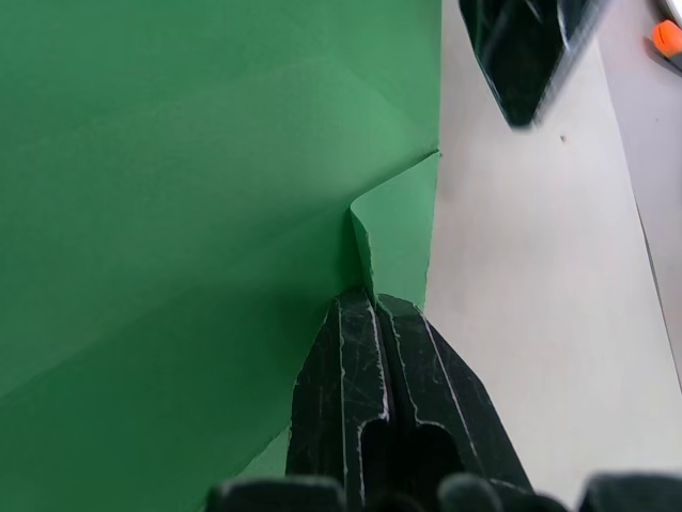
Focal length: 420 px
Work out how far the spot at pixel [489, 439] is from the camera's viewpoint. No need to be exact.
Maybe 0.06 metres.
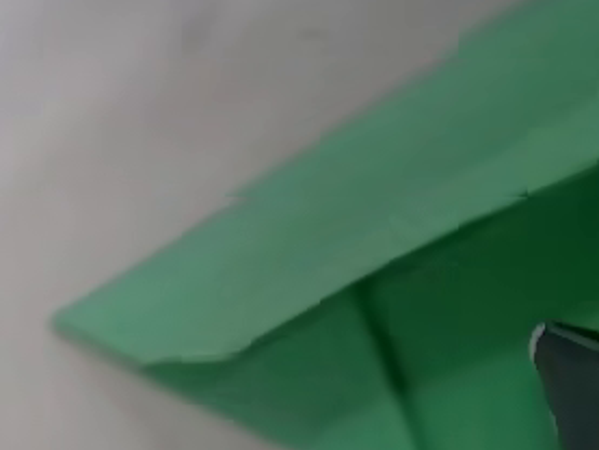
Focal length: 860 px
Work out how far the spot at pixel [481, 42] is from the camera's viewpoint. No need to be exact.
Maybe 0.15 metres.
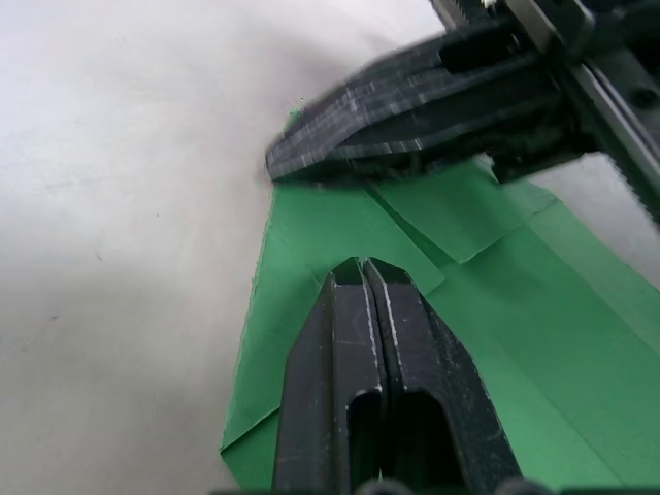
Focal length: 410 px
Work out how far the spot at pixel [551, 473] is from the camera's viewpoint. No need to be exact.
Maybe 0.09 metres.
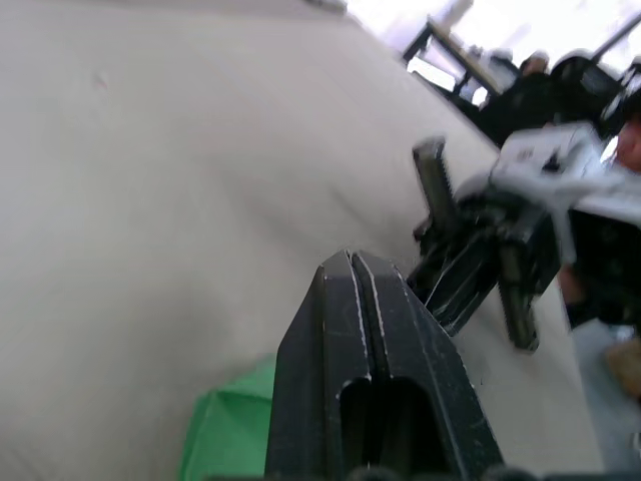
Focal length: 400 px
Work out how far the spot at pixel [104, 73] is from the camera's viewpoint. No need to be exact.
Maybe 0.19 metres.
